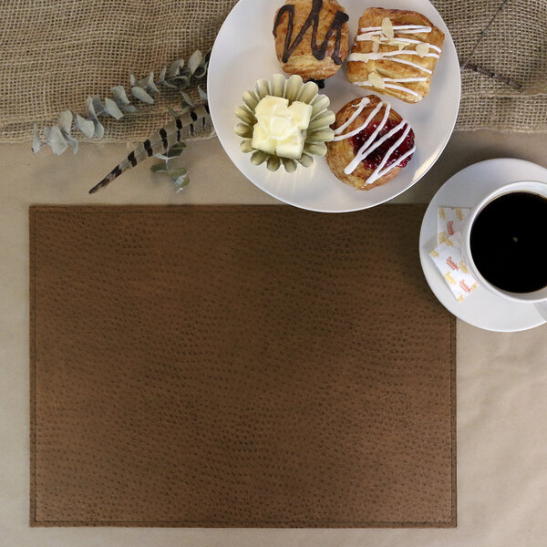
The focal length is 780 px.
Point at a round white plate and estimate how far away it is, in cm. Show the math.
Position in the image: (469, 197)
Endpoints: (474, 164), (483, 328)
Span in pixels = sqrt((483 - 474)**2 + (328 - 164)**2) = 164 px
Actual span ~ 15.5 cm
Depth = focal length * actual span / span in pixels = 780 * 15.5 / 164 = 73.7 cm
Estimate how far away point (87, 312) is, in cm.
77.1
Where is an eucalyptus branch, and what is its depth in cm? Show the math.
Position in the image: (118, 104)
Endpoints: (32, 148), (209, 56)
Span in pixels = sqrt((209 - 32)**2 + (148 - 56)**2) = 199 px
Actual span ~ 18.7 cm
Depth = focal length * actual span / span in pixels = 780 * 18.7 / 199 = 73.3 cm
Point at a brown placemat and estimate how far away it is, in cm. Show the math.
Position in the image: (238, 369)
Endpoints: (30, 347), (453, 395)
Span in pixels = sqrt((453 - 30)**2 + (395 - 347)**2) = 426 px
Actual span ~ 42.2 cm
Depth = focal length * actual span / span in pixels = 780 * 42.2 / 426 = 77.3 cm
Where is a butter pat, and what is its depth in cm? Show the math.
Position in the image: (281, 127)
Endpoints: (279, 155), (283, 98)
Span in pixels = sqrt((283 - 279)**2 + (155 - 98)**2) = 57 px
Actual span ~ 4.8 cm
Depth = focal length * actual span / span in pixels = 780 * 4.8 / 57 = 65.7 cm
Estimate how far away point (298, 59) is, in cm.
67.9
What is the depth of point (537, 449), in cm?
77.3
